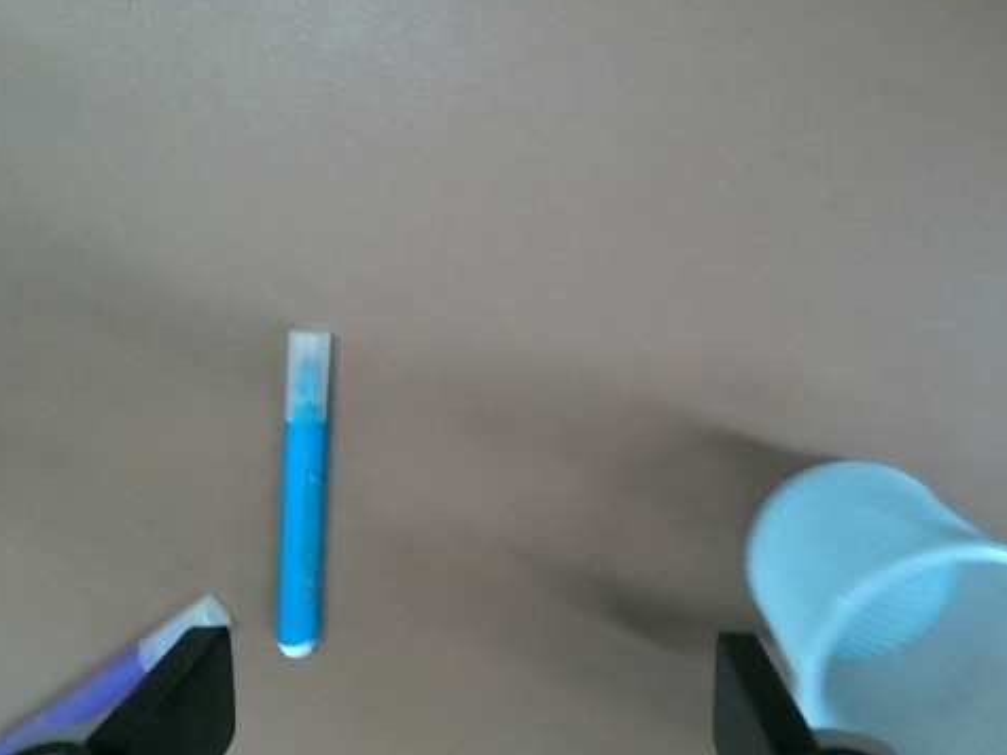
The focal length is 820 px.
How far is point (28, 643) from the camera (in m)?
0.344
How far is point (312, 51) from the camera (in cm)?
30.2
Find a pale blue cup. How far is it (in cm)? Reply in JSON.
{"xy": [938, 624], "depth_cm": 31.2}
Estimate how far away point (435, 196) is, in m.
0.308
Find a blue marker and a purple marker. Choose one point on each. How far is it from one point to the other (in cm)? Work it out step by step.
Blue marker: pixel (302, 495), depth ≈ 31.8 cm
Purple marker: pixel (87, 703), depth ≈ 33.6 cm
Offset in the image plane ≈ 13.0 cm
Depth offset = 33.6 − 31.8 = 1.8 cm
Total distance = √(offset in the image plane² + depth offset²) = √(13.0² + 1.8²) = 13.1 cm
